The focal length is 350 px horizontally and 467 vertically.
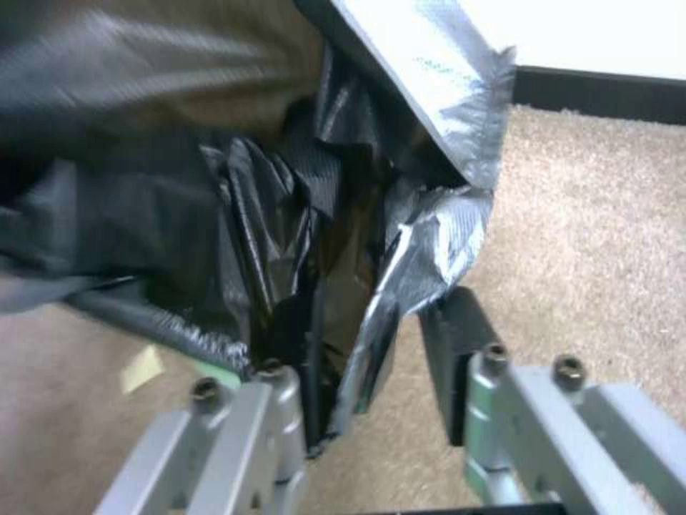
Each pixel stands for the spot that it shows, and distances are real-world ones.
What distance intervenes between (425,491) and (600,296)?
0.884 feet

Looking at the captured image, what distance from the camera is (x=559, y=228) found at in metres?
0.449

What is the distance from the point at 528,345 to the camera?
0.386m

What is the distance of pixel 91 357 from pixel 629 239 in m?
0.679

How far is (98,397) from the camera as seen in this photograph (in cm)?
39.9

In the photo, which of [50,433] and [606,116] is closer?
[50,433]

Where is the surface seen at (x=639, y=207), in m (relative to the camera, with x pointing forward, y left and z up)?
(0.452, -0.391, 0.054)

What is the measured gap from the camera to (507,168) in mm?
504

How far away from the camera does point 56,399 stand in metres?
0.401

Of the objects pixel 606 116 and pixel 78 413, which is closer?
pixel 78 413

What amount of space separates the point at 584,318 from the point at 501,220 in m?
0.130

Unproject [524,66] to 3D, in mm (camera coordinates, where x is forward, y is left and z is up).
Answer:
(548, -289, 234)

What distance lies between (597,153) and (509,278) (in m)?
0.227

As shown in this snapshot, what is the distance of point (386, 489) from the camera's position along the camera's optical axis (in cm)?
33.6

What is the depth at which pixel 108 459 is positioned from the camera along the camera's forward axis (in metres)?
0.366

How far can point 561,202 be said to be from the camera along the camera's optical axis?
0.467 m
